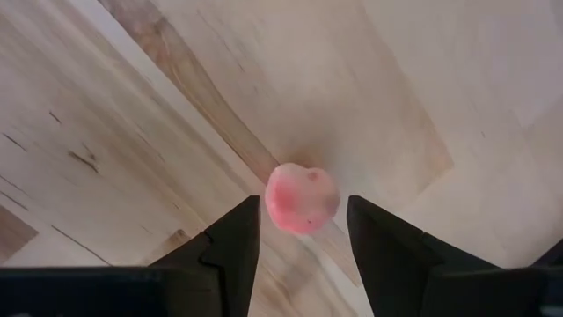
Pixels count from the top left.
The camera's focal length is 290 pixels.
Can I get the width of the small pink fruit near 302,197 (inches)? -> 1.3 inches
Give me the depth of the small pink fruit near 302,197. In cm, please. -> 12.1 centimetres
